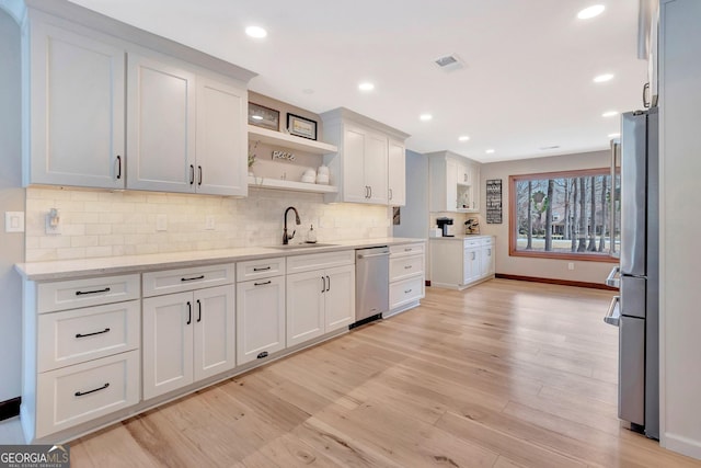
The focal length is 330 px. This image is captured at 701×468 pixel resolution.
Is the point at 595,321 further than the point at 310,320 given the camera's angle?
Yes

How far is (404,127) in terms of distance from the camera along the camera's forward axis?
14.4 ft

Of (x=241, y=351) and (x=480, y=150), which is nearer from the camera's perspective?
(x=241, y=351)

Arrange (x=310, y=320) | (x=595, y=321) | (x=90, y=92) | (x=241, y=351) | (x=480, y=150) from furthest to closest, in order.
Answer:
1. (x=480, y=150)
2. (x=595, y=321)
3. (x=310, y=320)
4. (x=241, y=351)
5. (x=90, y=92)

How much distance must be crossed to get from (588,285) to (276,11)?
650 cm

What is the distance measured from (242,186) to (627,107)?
13.8 feet

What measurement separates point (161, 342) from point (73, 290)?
0.57 metres

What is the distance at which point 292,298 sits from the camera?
2.87 meters

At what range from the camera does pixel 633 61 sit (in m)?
2.60

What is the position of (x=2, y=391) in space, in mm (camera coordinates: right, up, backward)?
(-2082, -944, -1974)

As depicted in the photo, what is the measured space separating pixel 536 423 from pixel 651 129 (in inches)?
68.8

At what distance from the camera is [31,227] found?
80.4 inches

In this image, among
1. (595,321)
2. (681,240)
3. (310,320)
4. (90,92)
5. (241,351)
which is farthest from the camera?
(595,321)

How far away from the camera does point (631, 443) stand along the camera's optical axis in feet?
5.68

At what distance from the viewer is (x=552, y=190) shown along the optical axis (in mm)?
6410

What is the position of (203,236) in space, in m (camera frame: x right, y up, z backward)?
(-1.27, -0.02, -2.84)

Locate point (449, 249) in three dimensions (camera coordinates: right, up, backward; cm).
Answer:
(173, -27, -575)

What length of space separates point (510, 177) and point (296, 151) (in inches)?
194

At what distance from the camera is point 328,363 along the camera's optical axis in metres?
2.74

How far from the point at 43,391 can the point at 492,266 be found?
266 inches

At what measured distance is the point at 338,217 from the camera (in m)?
4.16

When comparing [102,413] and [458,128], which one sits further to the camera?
[458,128]

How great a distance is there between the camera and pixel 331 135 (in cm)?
384
